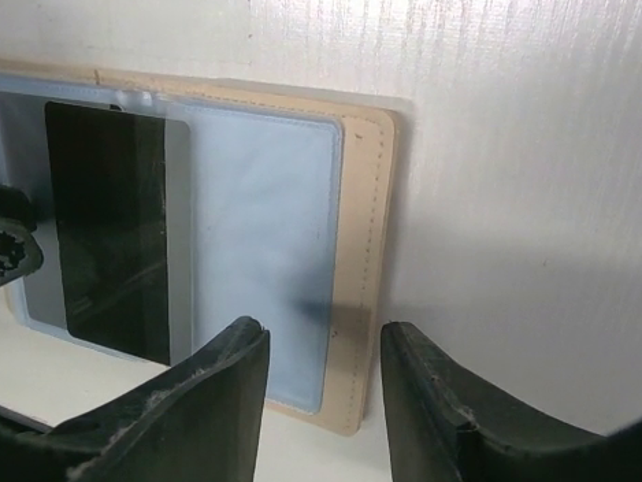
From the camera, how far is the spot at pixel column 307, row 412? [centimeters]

18.2

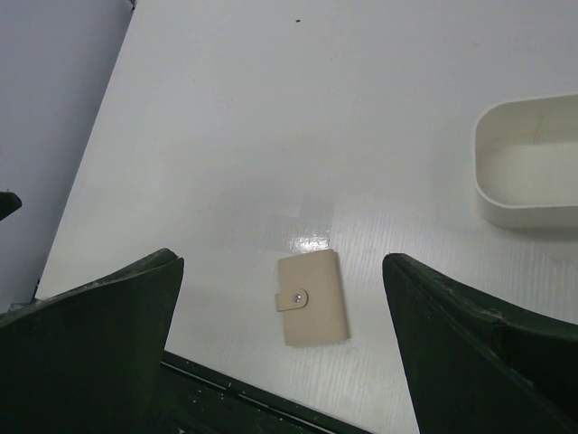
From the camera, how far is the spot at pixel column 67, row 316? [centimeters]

7.7

